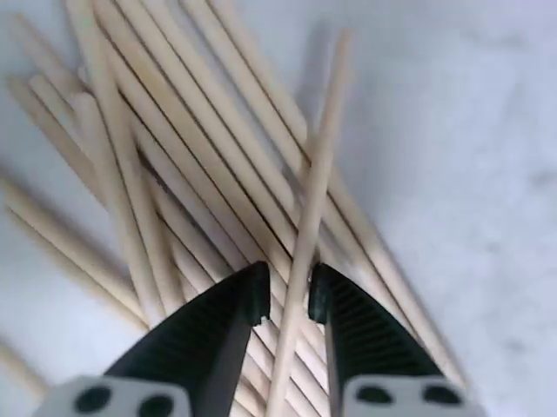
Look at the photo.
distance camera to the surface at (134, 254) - 0.121m
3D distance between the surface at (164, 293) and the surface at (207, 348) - 0.043m
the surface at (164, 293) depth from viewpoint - 0.126m
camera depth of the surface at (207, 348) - 0.089m
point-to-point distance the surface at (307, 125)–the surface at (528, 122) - 0.072m
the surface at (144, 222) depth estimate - 0.119m
